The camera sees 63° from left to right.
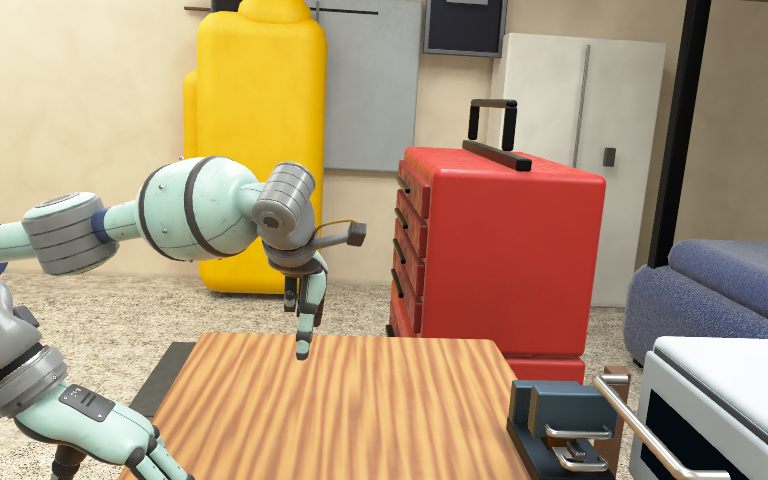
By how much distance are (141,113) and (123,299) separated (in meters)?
1.339

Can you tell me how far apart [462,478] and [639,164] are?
155.80 inches

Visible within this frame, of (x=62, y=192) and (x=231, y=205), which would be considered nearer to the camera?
(x=231, y=205)

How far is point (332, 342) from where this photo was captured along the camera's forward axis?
4.894ft

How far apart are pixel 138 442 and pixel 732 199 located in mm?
5386

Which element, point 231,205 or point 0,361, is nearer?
point 0,361

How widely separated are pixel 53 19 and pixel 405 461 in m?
4.485

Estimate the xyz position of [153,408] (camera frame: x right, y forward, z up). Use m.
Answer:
(-1.030, 2.821, -0.753)

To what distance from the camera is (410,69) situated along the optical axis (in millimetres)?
4486

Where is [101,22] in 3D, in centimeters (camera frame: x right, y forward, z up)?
(-196.5, 438.8, 151.3)

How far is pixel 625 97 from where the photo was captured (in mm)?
4336

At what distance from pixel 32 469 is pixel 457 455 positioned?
6.584 feet

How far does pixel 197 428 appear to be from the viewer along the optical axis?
1080 millimetres

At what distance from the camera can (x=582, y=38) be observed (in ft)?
13.881

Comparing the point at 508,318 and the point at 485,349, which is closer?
the point at 485,349

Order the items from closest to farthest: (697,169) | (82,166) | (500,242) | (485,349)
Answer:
(485,349) < (500,242) < (82,166) < (697,169)

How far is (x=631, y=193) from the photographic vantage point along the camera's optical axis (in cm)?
448.9

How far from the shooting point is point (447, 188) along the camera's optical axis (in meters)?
1.955

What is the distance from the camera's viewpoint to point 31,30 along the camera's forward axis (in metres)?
4.368

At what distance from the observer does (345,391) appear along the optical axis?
1.247m

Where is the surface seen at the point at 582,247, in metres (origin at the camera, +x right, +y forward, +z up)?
(0.638, 2.028, -0.024)

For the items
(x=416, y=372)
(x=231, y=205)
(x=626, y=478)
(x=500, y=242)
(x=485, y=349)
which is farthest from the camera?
(x=626, y=478)

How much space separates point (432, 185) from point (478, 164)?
9.78 inches
